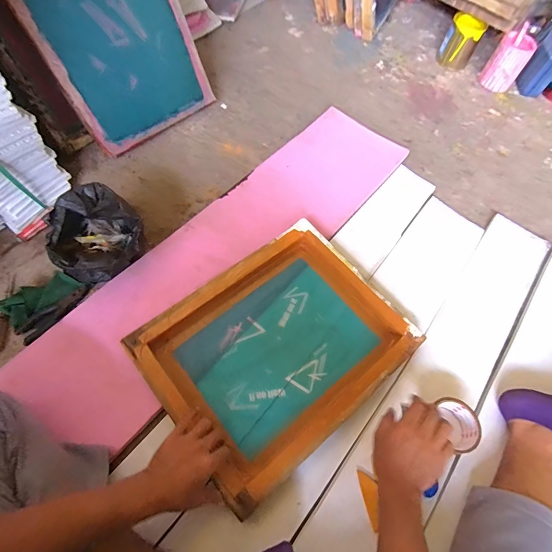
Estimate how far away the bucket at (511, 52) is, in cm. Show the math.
Endpoints: (529, 22), (484, 88)
Actual size ≈ 25.1 cm
Size in the image = √((529 − 484)² + (88 − 22)²) = 80 px
Focal length ≈ 340 px
Depth = focal length × actual size / size in the image = 340 × 25.1 / 80 = 106.7 cm
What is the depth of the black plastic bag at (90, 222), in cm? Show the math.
Endpoints: (91, 182), (91, 287)
Actual size ≈ 21.3 cm
Size in the image = 287 − 182 = 105 px
Depth = focal length × actual size / size in the image = 340 × 21.3 / 105 = 69.0 cm
